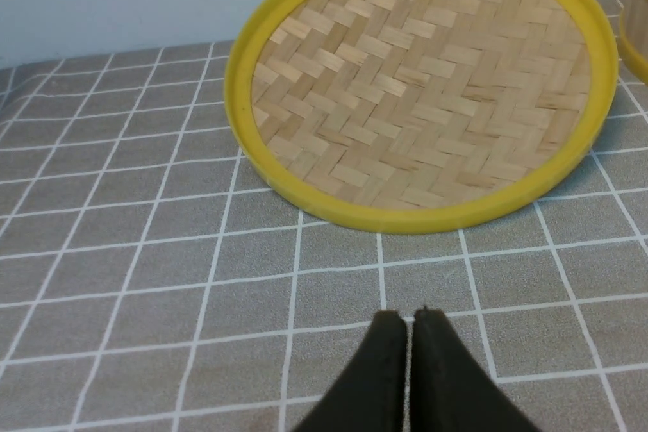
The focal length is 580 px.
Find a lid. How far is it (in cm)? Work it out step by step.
Position in the image: (426, 98)
Opposite edges: (225, 102), (611, 102)
Apparent size = 611 - 225 = 386 px
Real size ~ 24.6 cm
Distance = focal length * real size / apparent size = 580 * 24.6 / 386 = 37.0 cm
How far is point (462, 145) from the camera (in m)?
0.367
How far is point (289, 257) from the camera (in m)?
0.323
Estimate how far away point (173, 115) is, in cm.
45.0
